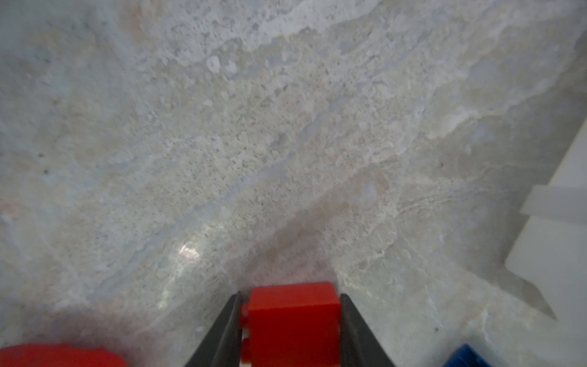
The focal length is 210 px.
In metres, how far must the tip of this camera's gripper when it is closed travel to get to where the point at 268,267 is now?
0.018

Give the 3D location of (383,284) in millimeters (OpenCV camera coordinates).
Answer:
(46, 46, 101)

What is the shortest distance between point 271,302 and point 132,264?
0.064m

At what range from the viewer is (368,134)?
94 mm

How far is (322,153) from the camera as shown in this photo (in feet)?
0.306

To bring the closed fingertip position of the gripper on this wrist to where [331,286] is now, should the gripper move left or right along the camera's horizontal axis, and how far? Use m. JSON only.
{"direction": "right", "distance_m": 0.019}

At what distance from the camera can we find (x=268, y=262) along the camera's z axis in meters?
0.096

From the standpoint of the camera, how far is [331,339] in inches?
3.25

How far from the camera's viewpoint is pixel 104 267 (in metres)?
0.091

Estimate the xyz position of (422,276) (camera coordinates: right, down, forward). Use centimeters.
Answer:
(6.6, 4.2, 10.2)

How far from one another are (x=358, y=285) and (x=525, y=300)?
9.0cm

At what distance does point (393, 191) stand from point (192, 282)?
0.101 metres

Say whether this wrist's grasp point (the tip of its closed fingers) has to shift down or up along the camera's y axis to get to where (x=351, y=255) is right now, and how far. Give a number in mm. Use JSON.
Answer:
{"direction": "up", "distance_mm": 19}

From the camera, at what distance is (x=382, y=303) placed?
0.102 m

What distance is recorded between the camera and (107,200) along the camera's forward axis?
8.9cm

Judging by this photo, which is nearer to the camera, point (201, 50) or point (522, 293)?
point (201, 50)

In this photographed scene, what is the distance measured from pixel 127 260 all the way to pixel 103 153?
0.045 m

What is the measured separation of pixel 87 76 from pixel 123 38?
0.069 feet

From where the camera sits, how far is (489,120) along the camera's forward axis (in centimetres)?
9.7

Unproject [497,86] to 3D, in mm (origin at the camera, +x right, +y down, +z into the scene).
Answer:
(97, -43, 96)

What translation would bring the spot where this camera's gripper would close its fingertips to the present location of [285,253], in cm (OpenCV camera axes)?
(-0.2, -2.1, 0.1)

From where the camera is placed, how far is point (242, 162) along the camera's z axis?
0.091 meters

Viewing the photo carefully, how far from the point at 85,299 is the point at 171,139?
0.078 meters
